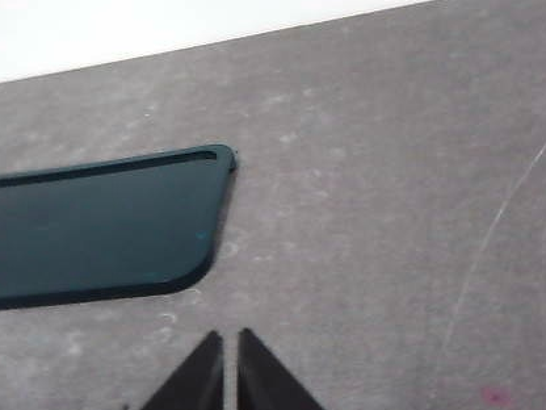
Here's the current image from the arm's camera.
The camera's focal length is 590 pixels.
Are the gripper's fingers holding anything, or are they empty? They look empty
How far are the fingers' ends from the dark tray @ column 45, row 235, in cm? 31.9cm.
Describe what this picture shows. A dark, flat tray-like object with rounded corners lies on a worn grey surface, partly cut off at the left edge, with two dark gripper fingers at the bottom.
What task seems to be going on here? The gripper is above the table with nothing in its grasp, so it's not clear what the task is.
